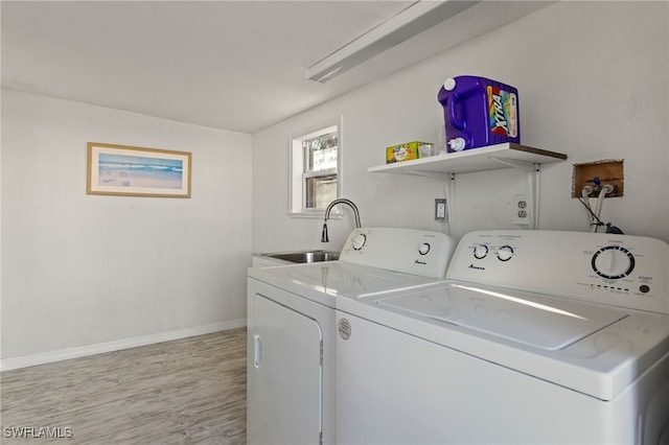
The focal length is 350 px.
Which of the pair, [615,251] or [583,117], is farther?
[583,117]

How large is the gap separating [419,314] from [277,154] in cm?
286

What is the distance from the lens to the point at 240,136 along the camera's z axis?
389 centimetres

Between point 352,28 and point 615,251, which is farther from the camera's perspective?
point 352,28

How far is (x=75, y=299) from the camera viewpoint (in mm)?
2982

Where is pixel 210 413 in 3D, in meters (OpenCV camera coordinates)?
(-0.77, 1.18, 2.16)

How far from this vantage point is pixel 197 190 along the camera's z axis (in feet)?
11.8

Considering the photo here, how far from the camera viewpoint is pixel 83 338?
301 centimetres

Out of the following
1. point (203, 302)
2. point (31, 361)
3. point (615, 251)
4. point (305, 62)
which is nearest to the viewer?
point (615, 251)

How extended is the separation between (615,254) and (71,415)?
9.48ft

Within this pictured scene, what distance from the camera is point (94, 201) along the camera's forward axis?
3.06m

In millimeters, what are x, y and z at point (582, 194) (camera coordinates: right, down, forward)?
(974, -109, 1364)

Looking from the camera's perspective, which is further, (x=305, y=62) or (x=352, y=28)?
(x=305, y=62)

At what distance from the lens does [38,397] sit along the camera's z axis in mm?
2322

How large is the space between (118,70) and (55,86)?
28.5 inches

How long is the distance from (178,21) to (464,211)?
5.57ft

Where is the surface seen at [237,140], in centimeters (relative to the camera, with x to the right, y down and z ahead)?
(-108, -91, 387)

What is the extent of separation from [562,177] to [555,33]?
0.61m

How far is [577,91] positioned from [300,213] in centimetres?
217

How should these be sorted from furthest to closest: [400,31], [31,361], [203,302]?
[203,302], [31,361], [400,31]

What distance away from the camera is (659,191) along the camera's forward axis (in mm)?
1204

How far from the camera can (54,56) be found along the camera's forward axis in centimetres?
207

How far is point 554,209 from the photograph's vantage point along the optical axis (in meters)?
1.46
